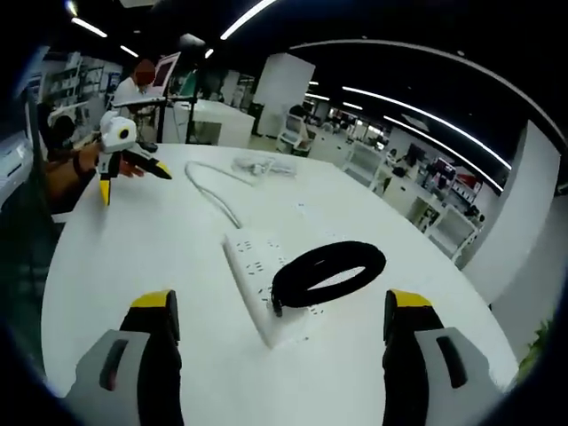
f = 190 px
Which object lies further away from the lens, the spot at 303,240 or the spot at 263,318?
The spot at 303,240.
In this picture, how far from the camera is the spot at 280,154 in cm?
91.5 centimetres.
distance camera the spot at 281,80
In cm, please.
377.4 centimetres.
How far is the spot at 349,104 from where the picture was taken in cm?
453.7 centimetres.
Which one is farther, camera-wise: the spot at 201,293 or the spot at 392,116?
The spot at 392,116.
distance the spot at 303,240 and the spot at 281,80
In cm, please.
471.2 centimetres.
